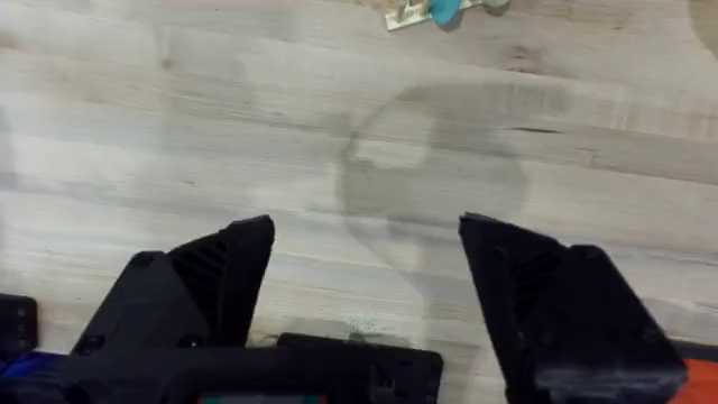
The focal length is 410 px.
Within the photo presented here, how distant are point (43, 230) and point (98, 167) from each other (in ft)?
0.35

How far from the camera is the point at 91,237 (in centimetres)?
48.1

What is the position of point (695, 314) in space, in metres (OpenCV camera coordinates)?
(0.388, 0.139, 0.480)

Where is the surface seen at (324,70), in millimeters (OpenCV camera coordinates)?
(-42, -135, 440)

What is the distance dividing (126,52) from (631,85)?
54.1 cm

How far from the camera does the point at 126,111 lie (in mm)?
453

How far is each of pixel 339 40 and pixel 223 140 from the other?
16.7 cm

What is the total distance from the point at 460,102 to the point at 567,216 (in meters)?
0.18

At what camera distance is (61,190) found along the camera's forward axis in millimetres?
471

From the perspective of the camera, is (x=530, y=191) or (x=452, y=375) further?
(x=452, y=375)

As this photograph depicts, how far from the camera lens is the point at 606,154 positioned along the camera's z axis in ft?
1.47

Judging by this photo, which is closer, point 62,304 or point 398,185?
point 398,185

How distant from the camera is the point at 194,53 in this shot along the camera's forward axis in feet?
1.44

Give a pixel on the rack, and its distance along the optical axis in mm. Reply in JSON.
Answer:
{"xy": [405, 18], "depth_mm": 414}

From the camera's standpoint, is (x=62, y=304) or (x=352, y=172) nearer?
(x=352, y=172)

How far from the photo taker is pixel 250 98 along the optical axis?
0.45 meters

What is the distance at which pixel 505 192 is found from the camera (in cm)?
45.9

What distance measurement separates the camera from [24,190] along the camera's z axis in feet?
1.55
